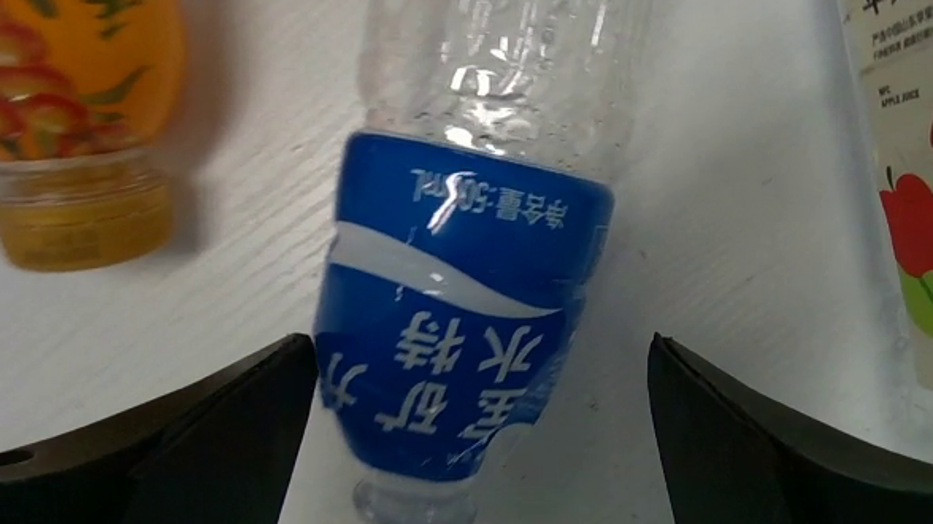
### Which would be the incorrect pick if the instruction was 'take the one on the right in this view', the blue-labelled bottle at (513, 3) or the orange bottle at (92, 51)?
the orange bottle

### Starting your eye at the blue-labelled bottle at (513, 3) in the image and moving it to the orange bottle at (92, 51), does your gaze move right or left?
left

